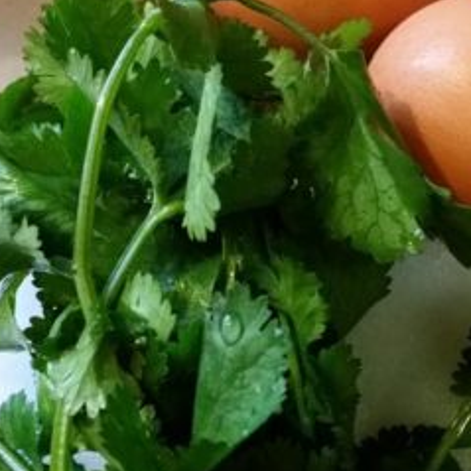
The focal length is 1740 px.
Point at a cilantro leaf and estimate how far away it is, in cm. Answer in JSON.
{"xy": [365, 168], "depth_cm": 27.4}
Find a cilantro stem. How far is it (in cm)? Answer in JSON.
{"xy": [95, 162], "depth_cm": 26.1}
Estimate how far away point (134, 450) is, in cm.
24.9
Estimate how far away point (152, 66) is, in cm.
27.1
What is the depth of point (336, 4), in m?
0.326
